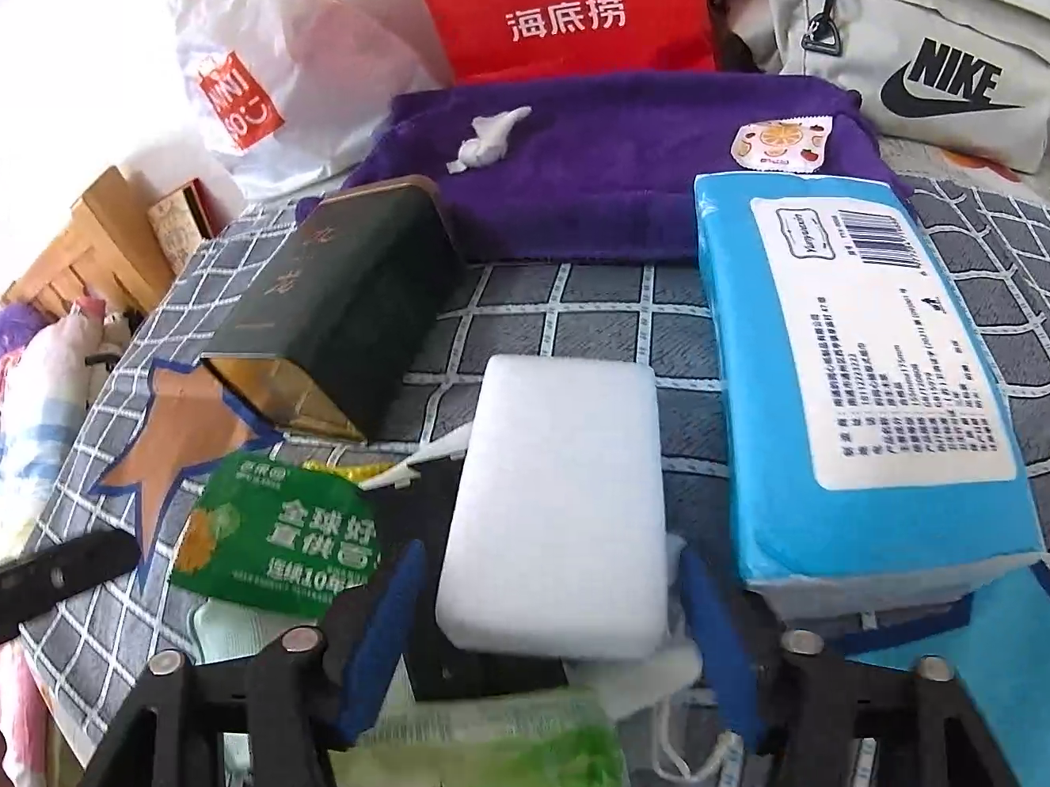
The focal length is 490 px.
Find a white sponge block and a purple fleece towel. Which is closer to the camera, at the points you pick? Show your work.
White sponge block: pixel (556, 560), depth ~ 10.0 cm
Purple fleece towel: pixel (595, 178), depth ~ 27.7 cm
Comparison: 10.0 < 27.7
Closer: white sponge block
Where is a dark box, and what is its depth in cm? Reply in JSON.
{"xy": [318, 343], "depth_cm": 16.4}
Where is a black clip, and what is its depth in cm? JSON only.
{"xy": [816, 43], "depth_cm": 24.5}
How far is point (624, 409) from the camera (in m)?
0.126
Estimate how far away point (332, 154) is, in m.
0.356
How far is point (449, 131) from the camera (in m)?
0.341
